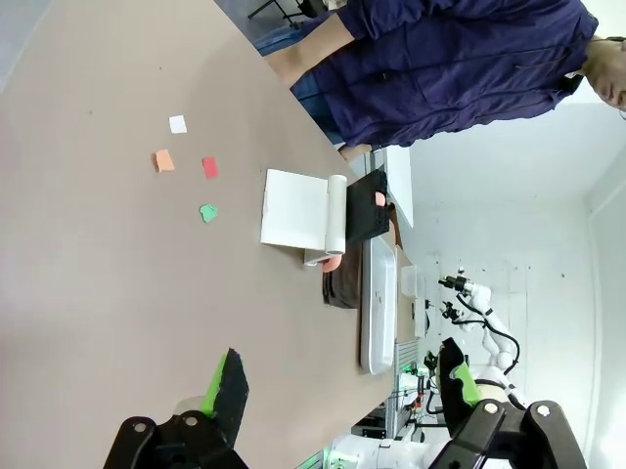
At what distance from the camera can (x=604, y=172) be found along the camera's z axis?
2833 millimetres

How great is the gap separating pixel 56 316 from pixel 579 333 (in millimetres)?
4206

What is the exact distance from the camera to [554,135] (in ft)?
8.792

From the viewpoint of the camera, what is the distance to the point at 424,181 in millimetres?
3705

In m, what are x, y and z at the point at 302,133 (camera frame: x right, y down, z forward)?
(-0.018, -0.179, 0.578)

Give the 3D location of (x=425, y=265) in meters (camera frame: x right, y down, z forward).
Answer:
(1.300, 0.294, 3.958)

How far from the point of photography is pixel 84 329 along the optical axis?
212 mm

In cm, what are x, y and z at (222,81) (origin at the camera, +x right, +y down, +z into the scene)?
(-10.7, -18.6, 38.0)

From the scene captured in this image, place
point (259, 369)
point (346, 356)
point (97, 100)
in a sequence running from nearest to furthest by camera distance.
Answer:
1. point (97, 100)
2. point (259, 369)
3. point (346, 356)

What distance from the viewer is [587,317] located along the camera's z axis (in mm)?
2960

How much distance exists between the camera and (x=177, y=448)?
0.260ft

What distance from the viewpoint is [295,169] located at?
1.801 feet

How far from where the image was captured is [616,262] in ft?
8.718

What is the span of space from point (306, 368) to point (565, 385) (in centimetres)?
380.4

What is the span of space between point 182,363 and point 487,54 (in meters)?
0.730

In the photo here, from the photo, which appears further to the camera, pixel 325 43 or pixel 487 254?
pixel 487 254

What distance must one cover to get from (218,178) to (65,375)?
0.252 meters

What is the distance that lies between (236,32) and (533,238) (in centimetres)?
400.3

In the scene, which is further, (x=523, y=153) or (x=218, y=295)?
(x=523, y=153)

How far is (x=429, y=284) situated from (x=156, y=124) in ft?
12.874

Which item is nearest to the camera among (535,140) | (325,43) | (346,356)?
(325,43)

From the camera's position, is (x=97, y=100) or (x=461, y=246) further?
(x=461, y=246)

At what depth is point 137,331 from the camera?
0.259 meters
